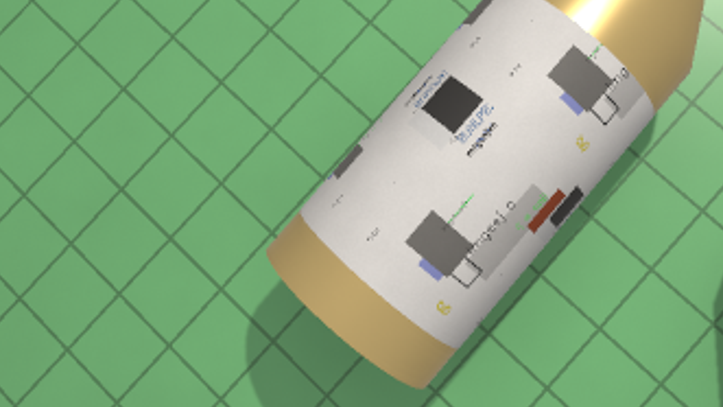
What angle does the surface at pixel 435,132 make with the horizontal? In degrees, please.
~19 deg
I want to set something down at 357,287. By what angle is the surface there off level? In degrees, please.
~3 deg
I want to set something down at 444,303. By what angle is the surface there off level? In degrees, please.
~43 deg
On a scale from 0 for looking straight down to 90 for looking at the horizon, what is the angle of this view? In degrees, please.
~12 deg
